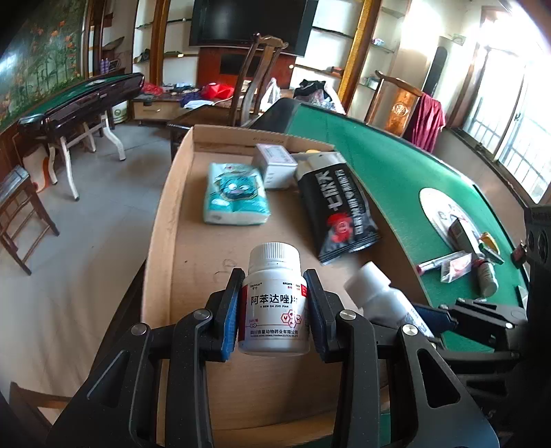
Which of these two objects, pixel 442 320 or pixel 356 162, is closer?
pixel 442 320

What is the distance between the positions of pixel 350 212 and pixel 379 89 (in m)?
1.350

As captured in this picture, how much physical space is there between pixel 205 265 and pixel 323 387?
126mm

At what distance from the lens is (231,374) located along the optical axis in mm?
109

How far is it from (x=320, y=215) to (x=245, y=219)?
0.069 m

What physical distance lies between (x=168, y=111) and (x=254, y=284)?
7.815 feet

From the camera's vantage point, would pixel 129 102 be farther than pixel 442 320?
Yes

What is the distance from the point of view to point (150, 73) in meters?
1.785

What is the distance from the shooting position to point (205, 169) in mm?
235

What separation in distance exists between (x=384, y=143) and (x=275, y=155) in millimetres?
460

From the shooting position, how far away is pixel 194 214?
186 millimetres

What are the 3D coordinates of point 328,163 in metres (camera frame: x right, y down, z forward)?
(0.059, -0.065, 0.213)

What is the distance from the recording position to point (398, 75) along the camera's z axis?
140.9 centimetres

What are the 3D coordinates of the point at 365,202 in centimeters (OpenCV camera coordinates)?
(9.0, -2.2, 19.3)

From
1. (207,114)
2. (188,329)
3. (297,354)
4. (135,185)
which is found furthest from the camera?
(135,185)

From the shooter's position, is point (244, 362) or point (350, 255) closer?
point (244, 362)

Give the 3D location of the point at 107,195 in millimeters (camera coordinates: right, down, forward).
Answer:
(-1177, -209, 1167)

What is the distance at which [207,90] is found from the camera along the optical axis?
5.837 feet

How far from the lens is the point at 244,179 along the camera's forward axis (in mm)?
200

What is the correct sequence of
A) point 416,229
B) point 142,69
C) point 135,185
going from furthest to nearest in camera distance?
point 142,69 > point 135,185 > point 416,229

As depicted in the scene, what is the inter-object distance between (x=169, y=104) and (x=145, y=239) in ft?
5.195

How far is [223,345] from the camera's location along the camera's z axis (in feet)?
0.219

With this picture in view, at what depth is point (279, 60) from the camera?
1.689 metres
